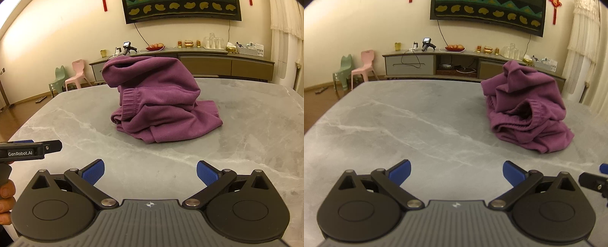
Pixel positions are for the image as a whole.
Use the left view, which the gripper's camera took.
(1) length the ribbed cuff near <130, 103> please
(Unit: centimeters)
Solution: 5.6
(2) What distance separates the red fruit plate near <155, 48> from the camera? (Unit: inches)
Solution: 60.9
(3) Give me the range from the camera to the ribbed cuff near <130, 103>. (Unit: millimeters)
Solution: 258
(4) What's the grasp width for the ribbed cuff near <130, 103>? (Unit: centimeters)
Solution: 3.2
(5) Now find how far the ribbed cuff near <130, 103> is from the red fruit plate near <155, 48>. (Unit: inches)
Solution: 62.5
